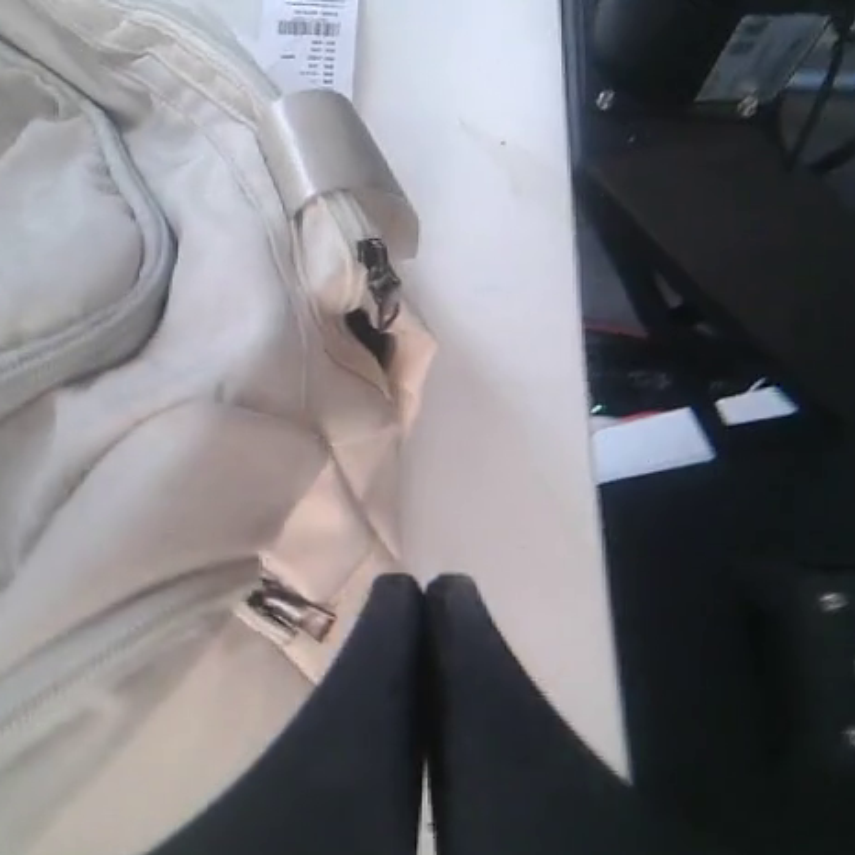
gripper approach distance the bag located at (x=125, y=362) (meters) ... 0.173
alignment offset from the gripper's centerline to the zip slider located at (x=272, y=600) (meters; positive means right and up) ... (-0.049, -0.100)
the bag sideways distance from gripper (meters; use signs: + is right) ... -0.092
